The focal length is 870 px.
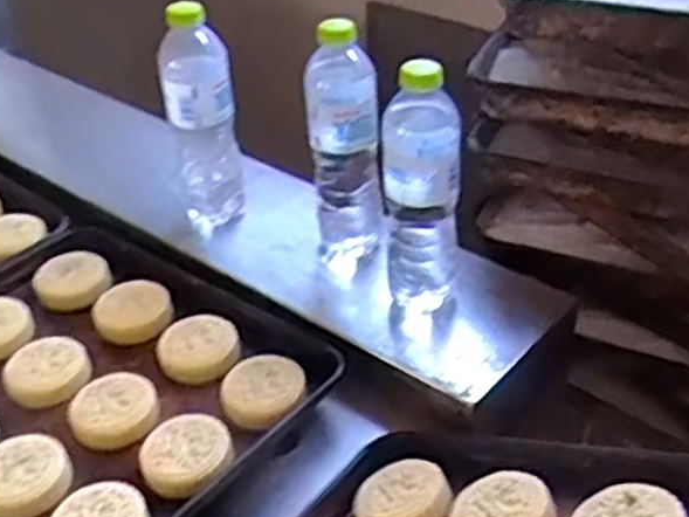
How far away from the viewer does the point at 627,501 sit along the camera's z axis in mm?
529

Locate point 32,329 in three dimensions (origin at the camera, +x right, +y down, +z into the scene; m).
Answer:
(-0.304, 0.070, 0.859)

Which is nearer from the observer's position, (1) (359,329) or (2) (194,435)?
(2) (194,435)

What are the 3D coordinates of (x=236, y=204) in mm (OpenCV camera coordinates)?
(-117, -59, 959)

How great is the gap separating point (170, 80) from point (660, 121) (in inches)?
17.90

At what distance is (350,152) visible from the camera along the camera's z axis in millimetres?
793

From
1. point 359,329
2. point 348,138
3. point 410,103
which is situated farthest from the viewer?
point 359,329

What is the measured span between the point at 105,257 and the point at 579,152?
1.666ft

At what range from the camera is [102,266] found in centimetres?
91.2

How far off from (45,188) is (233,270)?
0.267 meters

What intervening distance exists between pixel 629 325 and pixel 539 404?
0.139 meters

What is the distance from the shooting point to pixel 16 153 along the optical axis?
1263 mm

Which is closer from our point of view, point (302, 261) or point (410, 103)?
point (410, 103)

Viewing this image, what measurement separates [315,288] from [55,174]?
58.2cm

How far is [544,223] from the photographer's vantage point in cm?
96.0

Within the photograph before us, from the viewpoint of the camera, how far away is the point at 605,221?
35.19 inches

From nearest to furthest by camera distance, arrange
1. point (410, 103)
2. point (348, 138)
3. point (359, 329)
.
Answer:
point (410, 103), point (348, 138), point (359, 329)

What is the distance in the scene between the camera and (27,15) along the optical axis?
206.4 centimetres

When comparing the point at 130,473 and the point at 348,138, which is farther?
the point at 348,138

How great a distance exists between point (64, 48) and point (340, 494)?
67.02 inches

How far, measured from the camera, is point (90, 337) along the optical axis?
2.851 ft

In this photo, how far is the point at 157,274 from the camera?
0.886 meters

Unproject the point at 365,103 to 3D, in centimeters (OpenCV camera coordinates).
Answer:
(1.9, -13.9, 78.6)
